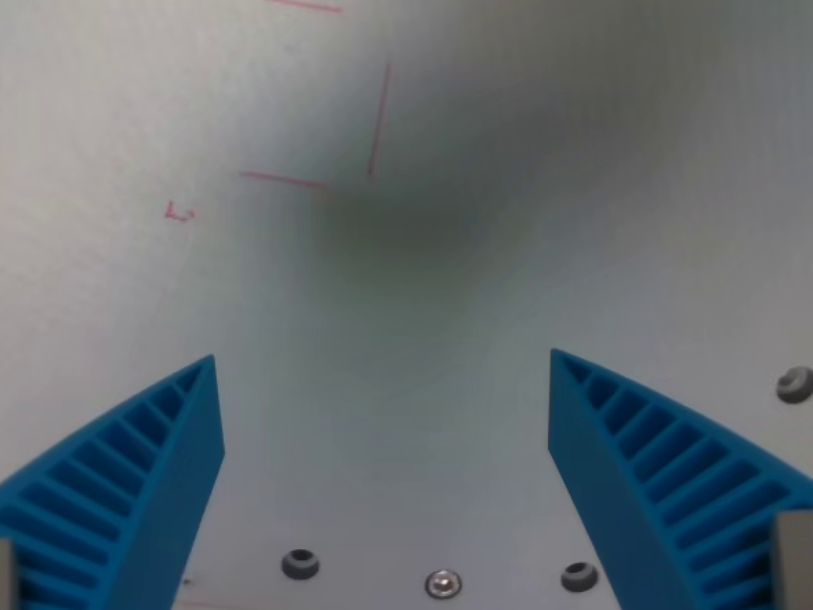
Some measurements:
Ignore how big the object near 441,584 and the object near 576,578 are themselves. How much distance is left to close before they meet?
0.048 metres
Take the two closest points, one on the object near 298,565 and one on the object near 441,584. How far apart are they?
0.051 metres
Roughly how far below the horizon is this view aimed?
69°
